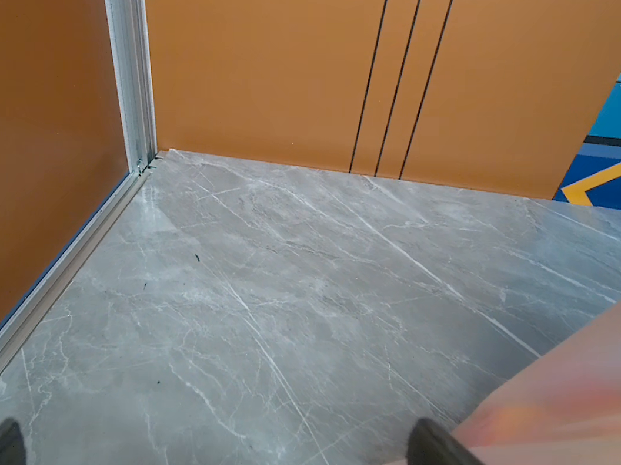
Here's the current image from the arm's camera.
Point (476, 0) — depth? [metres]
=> 0.513m
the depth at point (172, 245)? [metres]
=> 0.434m
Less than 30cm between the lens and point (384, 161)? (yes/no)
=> No
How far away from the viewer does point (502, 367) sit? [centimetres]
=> 38.6cm
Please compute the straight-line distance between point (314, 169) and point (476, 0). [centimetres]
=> 26.8cm
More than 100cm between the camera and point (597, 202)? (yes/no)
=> No
